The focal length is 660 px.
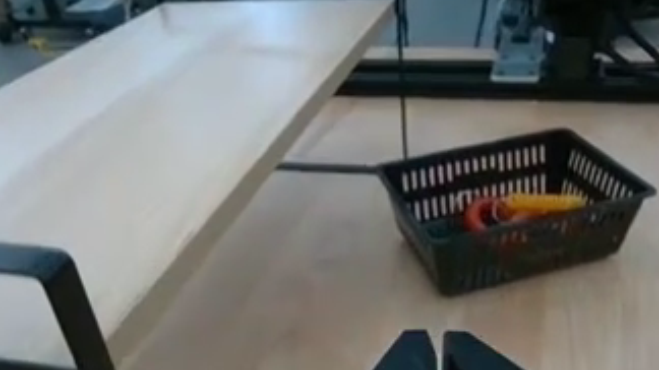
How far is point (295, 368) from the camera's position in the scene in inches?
14.72

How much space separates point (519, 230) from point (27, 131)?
0.274m

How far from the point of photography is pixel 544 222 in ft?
1.287

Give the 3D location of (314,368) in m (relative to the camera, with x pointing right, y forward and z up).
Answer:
(-0.008, 0.372, -0.106)

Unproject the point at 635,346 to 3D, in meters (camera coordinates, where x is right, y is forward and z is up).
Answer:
(0.173, 0.356, -0.091)

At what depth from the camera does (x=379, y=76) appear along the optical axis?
750 mm

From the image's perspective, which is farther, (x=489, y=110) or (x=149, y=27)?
(x=489, y=110)

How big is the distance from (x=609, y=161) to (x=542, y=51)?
33.6 cm

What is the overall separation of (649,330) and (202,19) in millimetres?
374

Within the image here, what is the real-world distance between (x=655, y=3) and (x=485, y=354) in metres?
0.940

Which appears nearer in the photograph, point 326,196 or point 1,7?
point 326,196

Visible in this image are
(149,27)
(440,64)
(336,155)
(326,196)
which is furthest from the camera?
(440,64)

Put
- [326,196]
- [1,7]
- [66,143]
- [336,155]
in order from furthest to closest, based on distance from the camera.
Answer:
[1,7] → [336,155] → [326,196] → [66,143]

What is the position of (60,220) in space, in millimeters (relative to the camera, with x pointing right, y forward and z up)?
(-99, 249, -14)

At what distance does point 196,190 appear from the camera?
0.260m

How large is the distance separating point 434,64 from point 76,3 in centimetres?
365.4

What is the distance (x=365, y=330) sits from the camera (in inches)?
15.58

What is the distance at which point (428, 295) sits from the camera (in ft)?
1.374

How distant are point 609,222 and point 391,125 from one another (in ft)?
0.978

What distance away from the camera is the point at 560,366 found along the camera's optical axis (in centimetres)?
34.9

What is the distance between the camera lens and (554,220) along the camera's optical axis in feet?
1.293

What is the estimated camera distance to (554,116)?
64.3 centimetres

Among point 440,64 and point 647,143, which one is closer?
point 647,143
